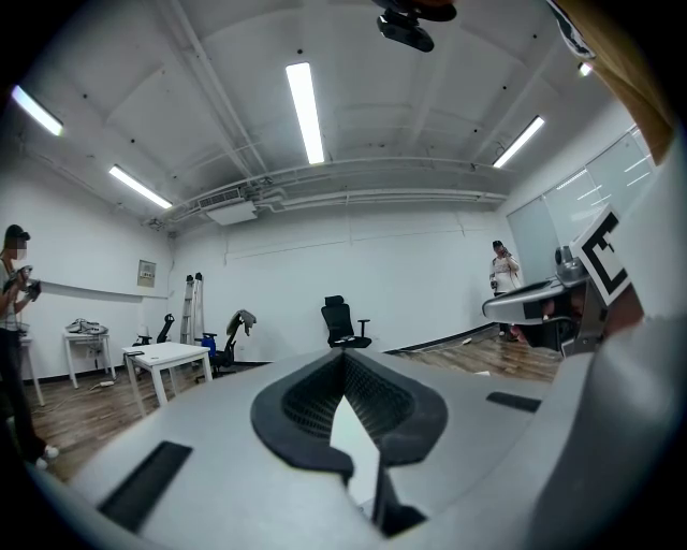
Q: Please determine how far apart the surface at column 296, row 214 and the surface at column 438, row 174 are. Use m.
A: 3.3 m
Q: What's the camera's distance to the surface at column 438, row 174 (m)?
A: 3.0 m
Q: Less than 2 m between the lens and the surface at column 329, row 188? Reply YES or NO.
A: NO
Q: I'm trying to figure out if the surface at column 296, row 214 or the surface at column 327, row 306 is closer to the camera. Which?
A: the surface at column 327, row 306
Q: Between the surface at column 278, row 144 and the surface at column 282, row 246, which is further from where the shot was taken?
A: the surface at column 282, row 246
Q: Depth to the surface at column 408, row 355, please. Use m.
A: 2.5 m
